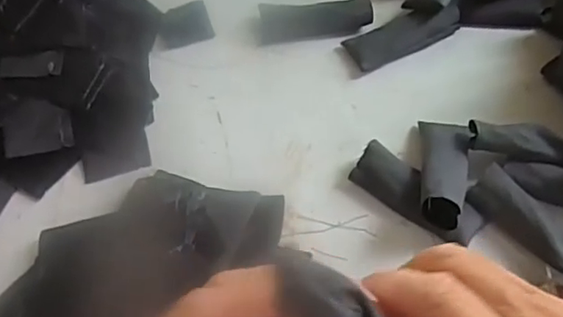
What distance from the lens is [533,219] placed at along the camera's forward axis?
15.75 inches

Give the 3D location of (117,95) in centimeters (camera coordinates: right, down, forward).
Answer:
(-14.4, -5.5, 51.8)

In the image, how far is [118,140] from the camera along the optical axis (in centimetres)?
50.3

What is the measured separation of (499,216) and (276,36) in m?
0.270

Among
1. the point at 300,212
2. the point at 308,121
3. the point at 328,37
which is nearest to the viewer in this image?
the point at 300,212

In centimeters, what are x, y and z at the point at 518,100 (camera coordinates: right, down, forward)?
(20.3, -5.0, 49.3)

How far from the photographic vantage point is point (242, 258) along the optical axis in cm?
41.2

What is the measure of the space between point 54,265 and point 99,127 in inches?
5.06

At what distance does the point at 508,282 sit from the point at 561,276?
0.240m

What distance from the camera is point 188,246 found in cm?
41.4

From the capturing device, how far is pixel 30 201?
0.484 metres

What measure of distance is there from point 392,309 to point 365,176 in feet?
0.900

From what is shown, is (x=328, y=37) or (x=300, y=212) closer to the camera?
(x=300, y=212)

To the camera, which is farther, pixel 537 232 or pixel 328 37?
pixel 328 37

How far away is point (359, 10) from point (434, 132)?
0.524ft

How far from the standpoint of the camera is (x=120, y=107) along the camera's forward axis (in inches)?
20.25

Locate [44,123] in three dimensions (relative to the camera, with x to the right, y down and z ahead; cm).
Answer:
(-20.0, -2.9, 49.9)

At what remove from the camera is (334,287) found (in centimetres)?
13.9

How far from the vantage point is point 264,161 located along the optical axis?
1.592 feet

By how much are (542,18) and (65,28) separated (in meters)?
0.442

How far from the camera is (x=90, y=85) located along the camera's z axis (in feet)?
1.693

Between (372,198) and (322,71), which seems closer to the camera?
(372,198)

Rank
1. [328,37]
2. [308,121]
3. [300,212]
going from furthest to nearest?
[328,37]
[308,121]
[300,212]
